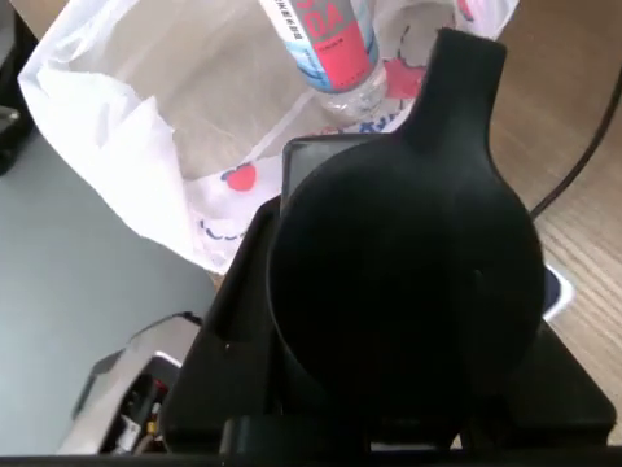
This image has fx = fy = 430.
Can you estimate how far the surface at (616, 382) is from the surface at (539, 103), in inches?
roughly 7.2 inches
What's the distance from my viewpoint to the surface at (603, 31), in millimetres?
Estimated at 278 millimetres.
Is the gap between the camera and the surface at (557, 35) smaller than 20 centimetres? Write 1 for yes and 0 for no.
0
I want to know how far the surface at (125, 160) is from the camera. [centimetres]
The camera is 26.5 centimetres from the surface at (125, 160).
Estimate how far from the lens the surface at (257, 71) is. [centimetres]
Its depth is about 38.1 centimetres.
